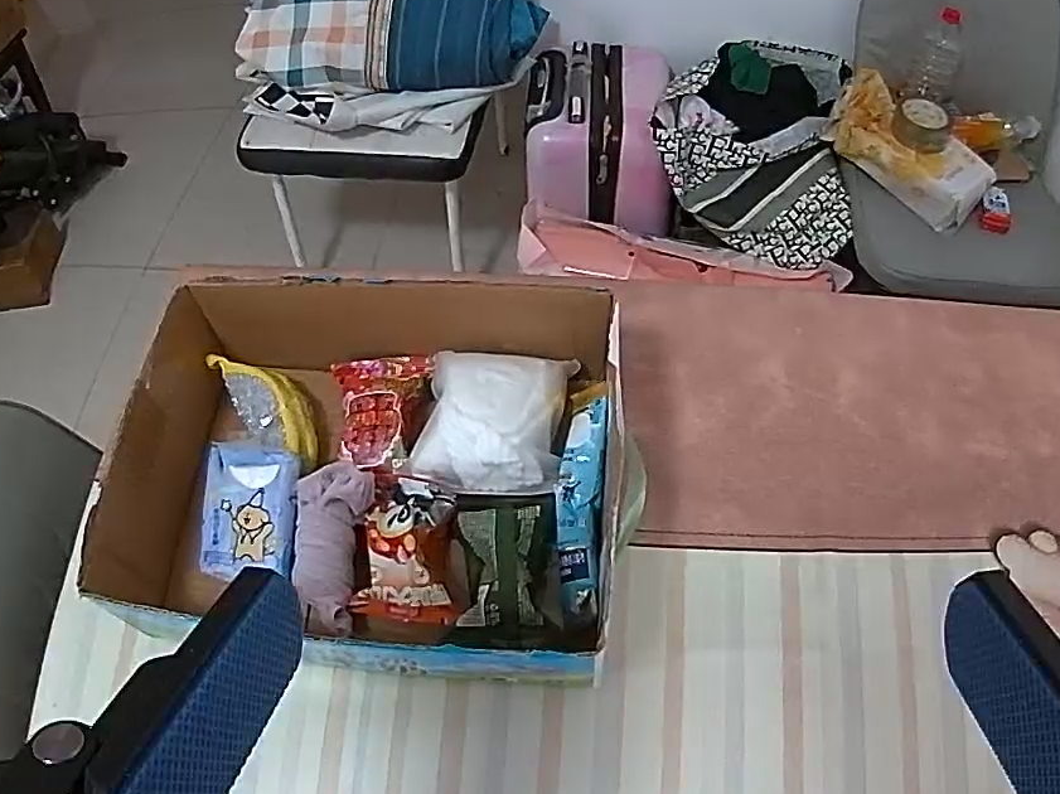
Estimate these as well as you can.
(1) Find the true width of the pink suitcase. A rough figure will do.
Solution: 19 centimetres
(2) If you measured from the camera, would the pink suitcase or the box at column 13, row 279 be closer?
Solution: the pink suitcase
